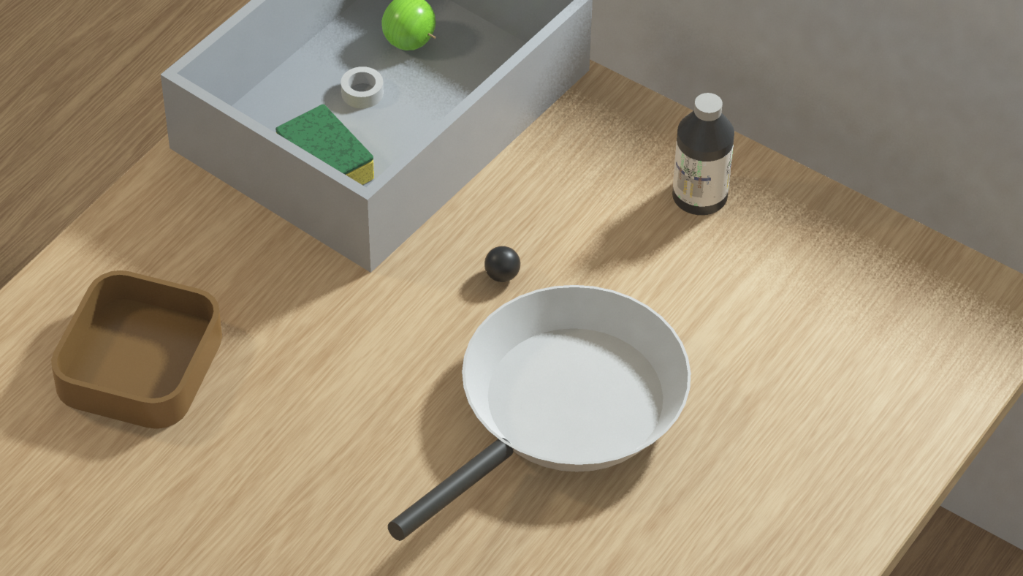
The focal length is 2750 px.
1. How far is the bottle located at (x=703, y=158) from me, looking through this camera?
The range from the camera to the bottle located at (x=703, y=158) is 302 cm.
2. how far away is the tray located at (x=137, y=349) from the camera in this shot
Seen from the camera, the tray located at (x=137, y=349) lies at a depth of 296 cm.
3. Along the viewing direction, how far away is the spot at (x=218, y=58)?
The depth of the spot at (x=218, y=58) is 312 cm.
4. Quick check: how far is the tray located at (x=137, y=349) from the bottle located at (x=703, y=158)?
As the crow flies, the tray located at (x=137, y=349) to the bottle located at (x=703, y=158) is 65 cm.
